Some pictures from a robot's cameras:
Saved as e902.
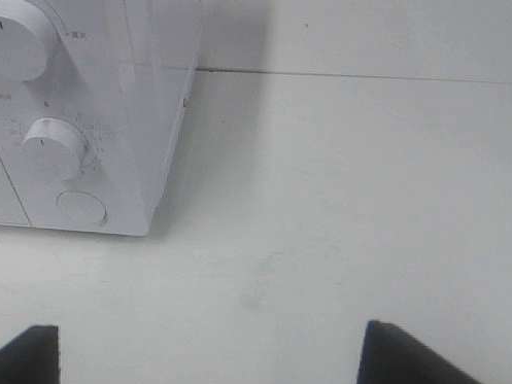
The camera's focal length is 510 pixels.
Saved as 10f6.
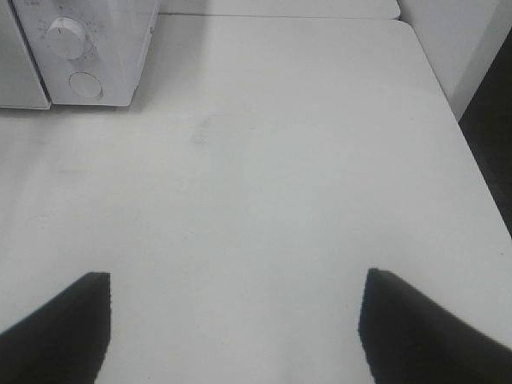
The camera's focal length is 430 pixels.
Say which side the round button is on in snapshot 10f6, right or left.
left
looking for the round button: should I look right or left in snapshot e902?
left
